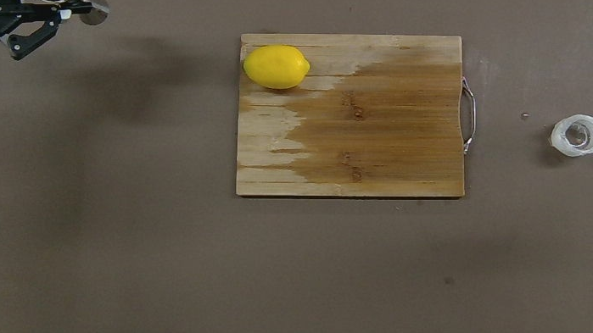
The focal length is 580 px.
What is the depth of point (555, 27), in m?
0.902
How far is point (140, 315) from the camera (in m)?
0.838
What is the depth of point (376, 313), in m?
0.846
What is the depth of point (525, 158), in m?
0.876
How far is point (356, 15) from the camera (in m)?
0.901
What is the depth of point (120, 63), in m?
0.889
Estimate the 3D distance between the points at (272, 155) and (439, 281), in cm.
30.6
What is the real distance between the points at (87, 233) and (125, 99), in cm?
20.4
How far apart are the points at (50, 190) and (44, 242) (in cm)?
7.6
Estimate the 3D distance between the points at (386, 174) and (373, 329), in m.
0.224
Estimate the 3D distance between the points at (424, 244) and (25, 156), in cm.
60.4
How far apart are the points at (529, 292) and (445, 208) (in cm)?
17.1
